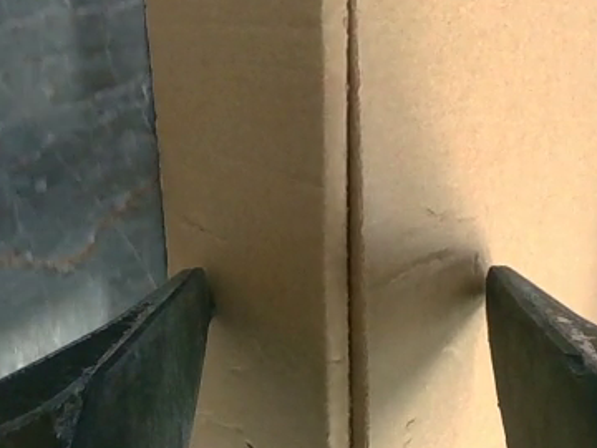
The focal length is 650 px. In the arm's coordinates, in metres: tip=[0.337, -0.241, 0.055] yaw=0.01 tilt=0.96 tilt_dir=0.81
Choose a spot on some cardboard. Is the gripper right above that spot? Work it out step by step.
Cardboard: pixel (456, 35)
Going straight down, the gripper lands at: (339, 283)
Offset right in the image ≈ 0.010 m
Offset up in the image ≈ 0.055 m
Image right, in the arm's axes = (cos(yaw), sin(yaw)) = (cos(0.01), sin(0.01)) = (1.000, 0.010)
Image up, in the arm's axes = (-sin(yaw), cos(yaw)) = (-0.010, 1.000)
Move = offset right * image right + offset up * image up = 0.010 * (1.000, 0.010) + 0.055 * (-0.010, 1.000) = (0.009, 0.055) m
Goal = tip + move = (0.337, -0.241) + (0.009, 0.055) = (0.346, -0.186) m
Length of the move = sqrt(0.009^2 + 0.055^2) = 0.056 m
Lined up (within 0.02 m)? 0.056 >= 0.02, so no
